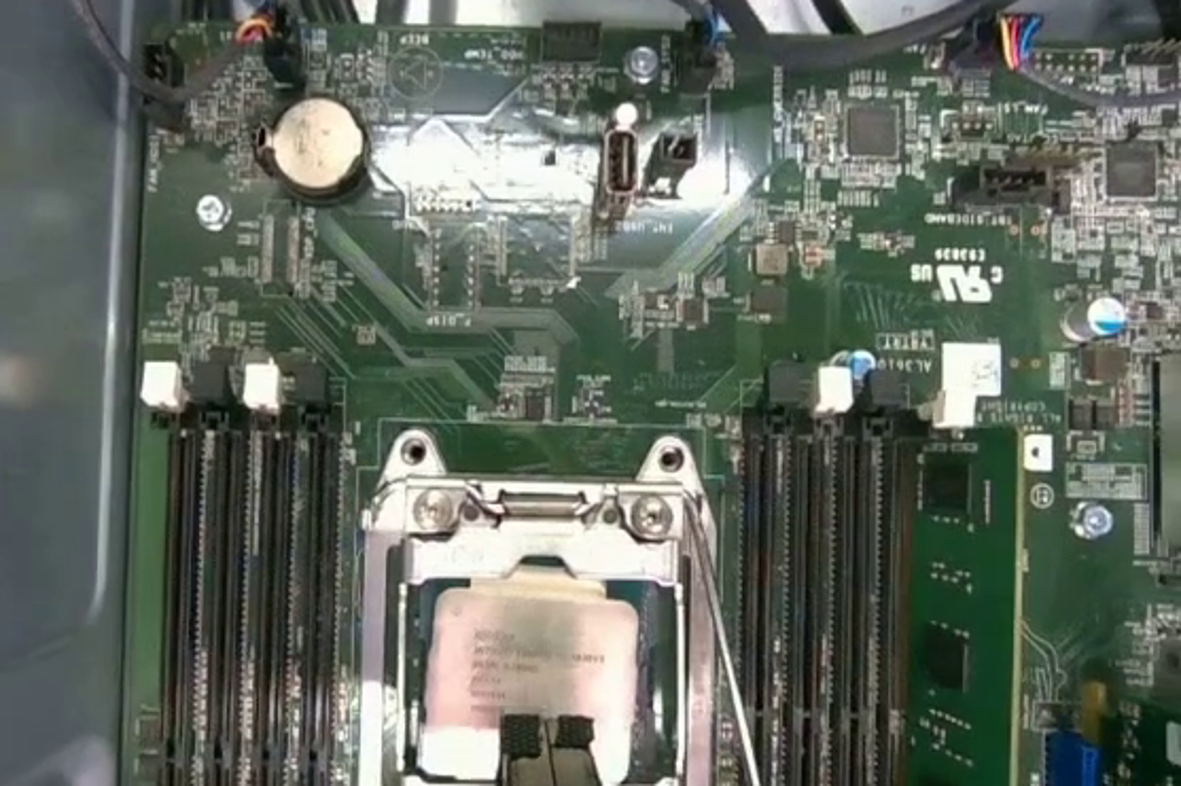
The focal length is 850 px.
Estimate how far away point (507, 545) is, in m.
0.177
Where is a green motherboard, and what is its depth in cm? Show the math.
Position in the image: (601, 246)
Edge pixels: (136, 461), (1167, 477)
Size in pixels = √((1167 − 136)² + (477 − 461)²) = 1031 px
Physical size ≈ 22.6 cm
Depth = focal length × physical size ÷ size in pixels = 850 × 22.6 ÷ 1031 = 18.6 cm
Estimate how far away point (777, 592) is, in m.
0.180
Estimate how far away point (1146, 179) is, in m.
0.184
